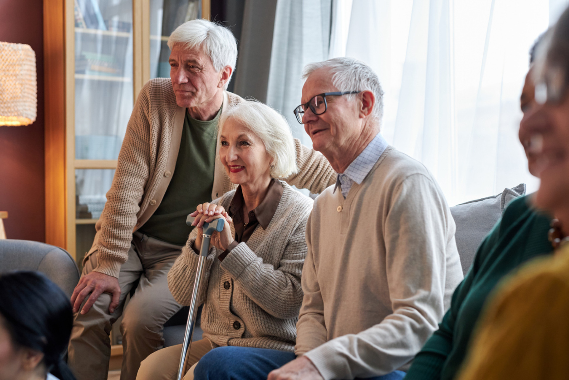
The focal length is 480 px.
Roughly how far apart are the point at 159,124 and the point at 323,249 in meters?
1.08

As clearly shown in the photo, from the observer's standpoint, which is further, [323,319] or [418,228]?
[323,319]

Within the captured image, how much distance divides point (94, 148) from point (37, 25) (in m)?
0.97

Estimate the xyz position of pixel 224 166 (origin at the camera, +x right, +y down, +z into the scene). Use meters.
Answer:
(-0.22, -0.08, 1.71)

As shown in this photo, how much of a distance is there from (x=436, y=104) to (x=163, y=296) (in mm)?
1281

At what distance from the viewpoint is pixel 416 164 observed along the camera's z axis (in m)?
1.12

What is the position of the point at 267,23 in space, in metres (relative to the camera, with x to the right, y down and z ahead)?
(-0.09, -0.93, 2.67)

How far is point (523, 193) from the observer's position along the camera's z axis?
134 cm

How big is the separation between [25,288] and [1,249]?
0.86 metres

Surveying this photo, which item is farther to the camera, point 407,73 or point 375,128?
point 407,73

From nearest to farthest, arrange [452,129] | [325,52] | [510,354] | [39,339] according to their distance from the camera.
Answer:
[510,354] → [39,339] → [452,129] → [325,52]

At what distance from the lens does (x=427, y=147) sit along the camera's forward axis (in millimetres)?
1723

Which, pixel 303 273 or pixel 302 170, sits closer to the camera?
pixel 303 273

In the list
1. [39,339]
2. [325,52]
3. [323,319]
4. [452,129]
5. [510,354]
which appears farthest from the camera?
[325,52]

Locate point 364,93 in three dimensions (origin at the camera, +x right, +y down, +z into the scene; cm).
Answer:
(21, -25, 126)

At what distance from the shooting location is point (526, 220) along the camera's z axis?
73cm

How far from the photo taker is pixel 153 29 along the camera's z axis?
2.89m

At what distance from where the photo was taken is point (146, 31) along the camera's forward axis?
2.85 meters

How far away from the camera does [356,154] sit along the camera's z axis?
1.27 metres

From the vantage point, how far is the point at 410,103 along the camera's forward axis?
1.80 metres

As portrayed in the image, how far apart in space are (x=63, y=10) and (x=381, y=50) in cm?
186

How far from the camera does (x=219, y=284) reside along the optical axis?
5.16 ft

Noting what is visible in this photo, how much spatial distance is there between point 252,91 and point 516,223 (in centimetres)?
215
